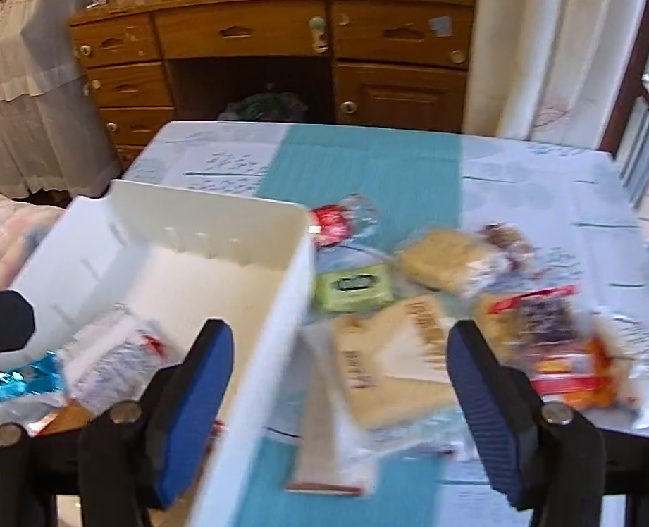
The green packet at (353, 287) and the white basket at (212, 202) sit about 14.3cm from each other.
From the viewpoint of this photo, the wooden desk at (268, 33) is 91.9cm away.
In terms of distance to the camera, between the small red packet at (335, 220) and the blue-and-white snack pack at (113, 350) the larger belongs to the small red packet.
From the camera's viewpoint, the farther of the white basket at (212, 202) and the red-orange pack at (557, 343) is the white basket.
Along the camera's viewing axis, the yellow cake pack at (444, 255) is 35.7cm out.
The yellow cake pack at (444, 255) lies at a distance from the red-orange pack at (557, 343) of about 12.2cm.
